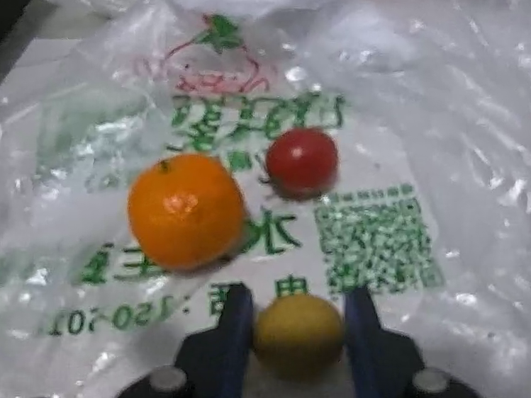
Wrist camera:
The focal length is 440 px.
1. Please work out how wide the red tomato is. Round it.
0.03 meters
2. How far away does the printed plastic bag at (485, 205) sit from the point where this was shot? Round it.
0.16 meters
